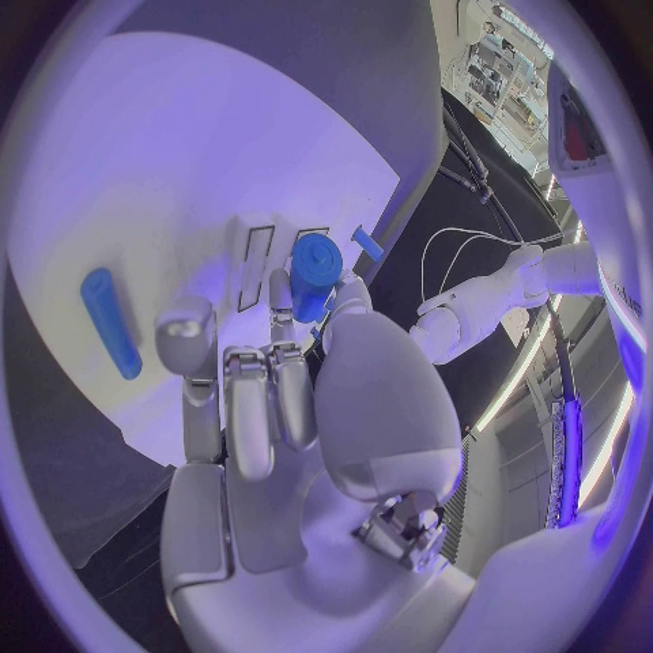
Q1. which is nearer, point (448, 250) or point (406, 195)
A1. Point (406, 195)

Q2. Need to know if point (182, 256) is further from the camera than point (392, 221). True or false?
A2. False

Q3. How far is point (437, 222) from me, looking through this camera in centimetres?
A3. 56.2 centimeters

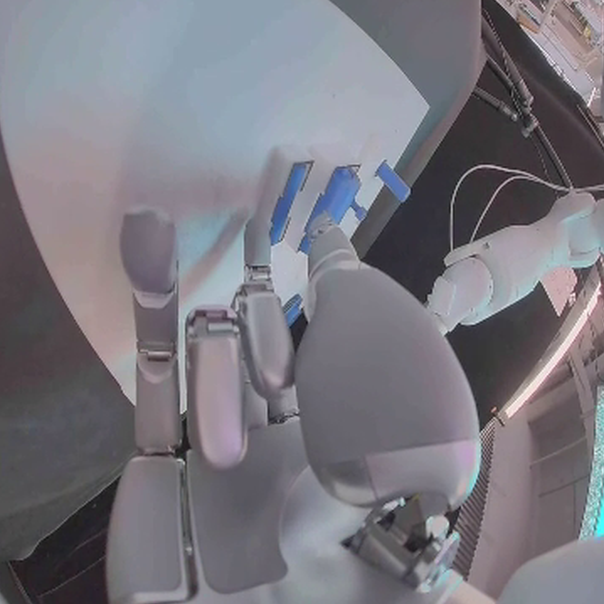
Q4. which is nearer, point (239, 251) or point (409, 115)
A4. Point (239, 251)

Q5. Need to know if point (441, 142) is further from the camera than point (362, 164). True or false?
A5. True

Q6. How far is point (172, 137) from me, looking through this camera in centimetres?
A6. 6.2 centimeters

